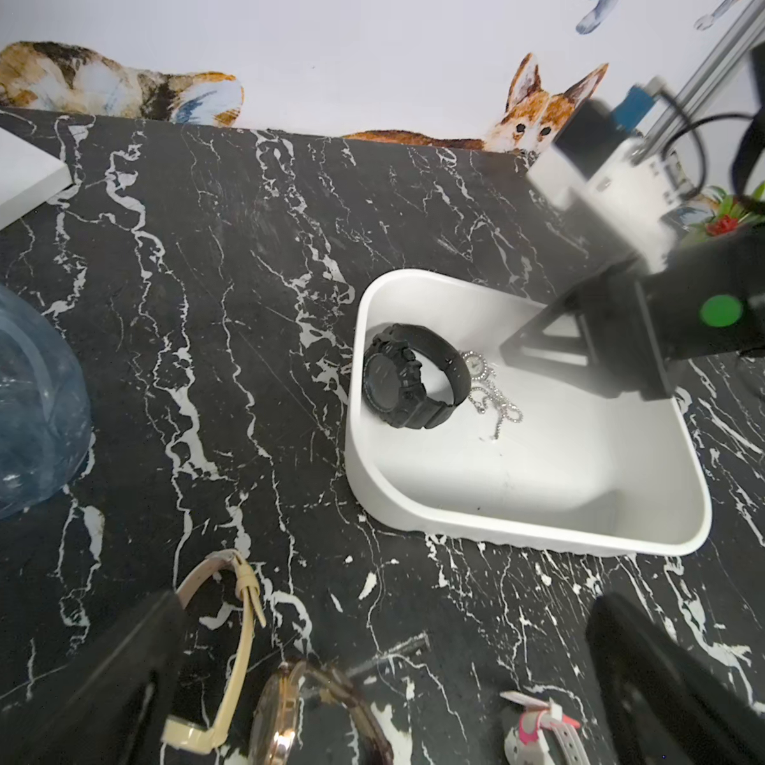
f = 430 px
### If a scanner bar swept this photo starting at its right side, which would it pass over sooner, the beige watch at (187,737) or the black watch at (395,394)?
The black watch

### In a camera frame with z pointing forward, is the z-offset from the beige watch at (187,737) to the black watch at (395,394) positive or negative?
Positive

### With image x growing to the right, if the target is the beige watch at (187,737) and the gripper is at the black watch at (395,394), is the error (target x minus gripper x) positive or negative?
Negative

